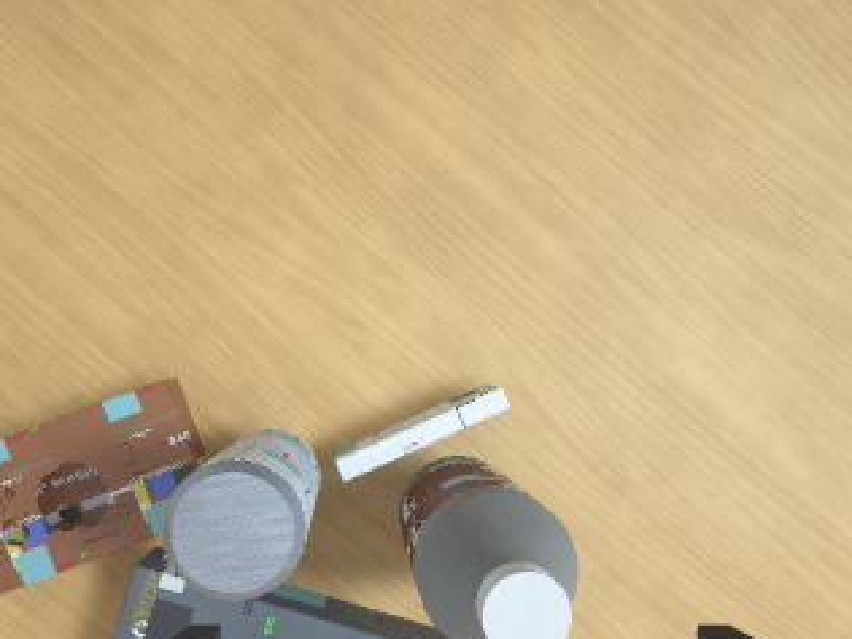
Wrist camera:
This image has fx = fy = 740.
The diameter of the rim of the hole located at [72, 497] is 0.036 meters.
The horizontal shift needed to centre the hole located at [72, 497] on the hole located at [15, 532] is 0.034 meters.
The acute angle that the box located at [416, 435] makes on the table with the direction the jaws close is 24°.
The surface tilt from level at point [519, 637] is 0°.
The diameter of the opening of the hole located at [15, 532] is 0.014 meters.
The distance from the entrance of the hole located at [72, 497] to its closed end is 0.016 meters.
